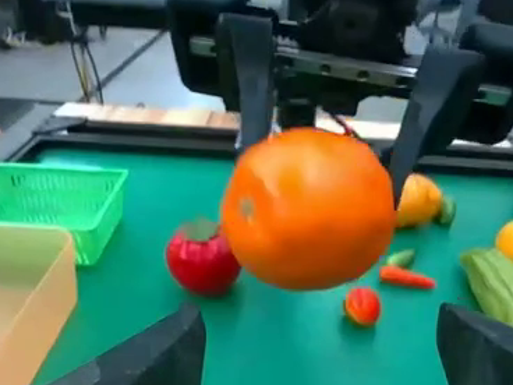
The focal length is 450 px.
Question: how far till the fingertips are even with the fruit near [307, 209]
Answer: 2.4in

